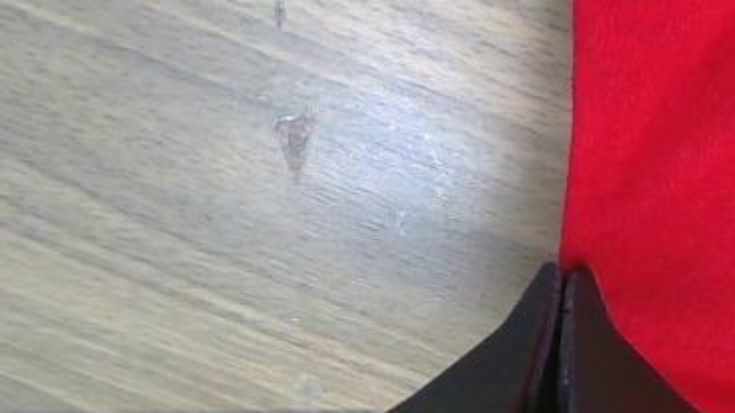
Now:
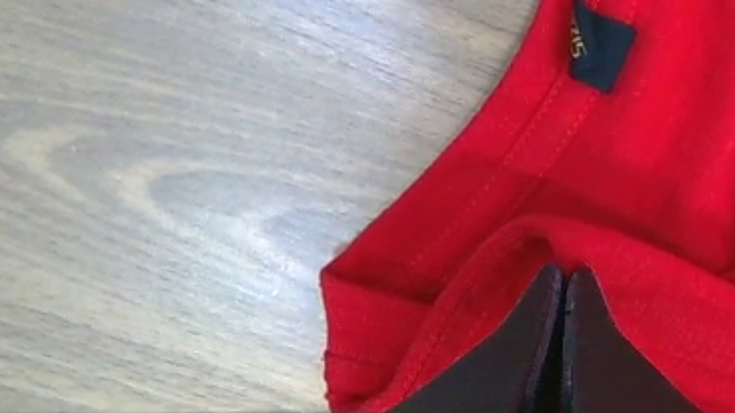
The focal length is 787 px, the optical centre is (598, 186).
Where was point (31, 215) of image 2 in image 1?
out of view
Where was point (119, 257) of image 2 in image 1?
out of view
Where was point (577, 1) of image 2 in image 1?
out of view
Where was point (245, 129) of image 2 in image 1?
out of view
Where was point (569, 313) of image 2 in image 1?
on the gripper
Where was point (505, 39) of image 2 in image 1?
out of view
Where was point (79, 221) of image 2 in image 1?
out of view
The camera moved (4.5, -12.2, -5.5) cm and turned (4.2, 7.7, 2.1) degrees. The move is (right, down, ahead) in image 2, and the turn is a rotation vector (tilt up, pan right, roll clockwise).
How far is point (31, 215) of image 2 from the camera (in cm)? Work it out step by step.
In image 1: out of view, so can't triangulate
Depth ≈ 17.4 cm
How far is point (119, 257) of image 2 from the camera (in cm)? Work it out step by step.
In image 1: out of view, so can't triangulate
Depth ≈ 17.9 cm
